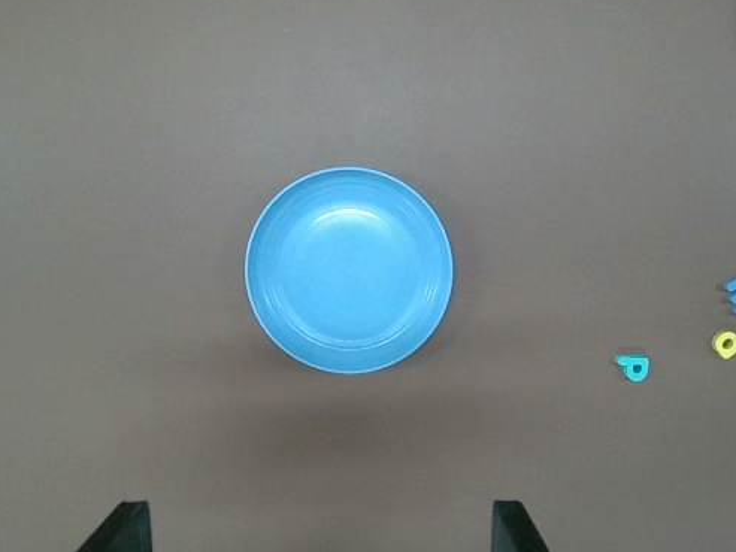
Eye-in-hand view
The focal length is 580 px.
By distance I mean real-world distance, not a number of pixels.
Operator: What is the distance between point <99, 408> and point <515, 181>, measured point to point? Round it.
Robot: approx. 19 inches
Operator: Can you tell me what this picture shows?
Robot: A blue plate sits on a plain grey-brown surface, with a few small colourful pieces on the right and two dark gripper fingers at the bottom edge.
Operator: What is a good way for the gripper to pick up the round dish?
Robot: Grip it gently by its rim and keep it level while lifting.
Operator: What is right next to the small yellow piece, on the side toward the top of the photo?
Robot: A small blue piece, partly cut off by the photo's edge, is next to it.
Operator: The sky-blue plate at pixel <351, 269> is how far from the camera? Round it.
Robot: approx. 22 inches
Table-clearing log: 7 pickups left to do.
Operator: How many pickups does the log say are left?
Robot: The log says 7 pickups are left.
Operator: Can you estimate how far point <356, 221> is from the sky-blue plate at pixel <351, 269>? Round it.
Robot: approx. 2 inches
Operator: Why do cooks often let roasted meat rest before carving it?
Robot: Resting helps the meat keep more of its juices when it is cut.
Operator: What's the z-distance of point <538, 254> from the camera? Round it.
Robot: approx. 23 inches
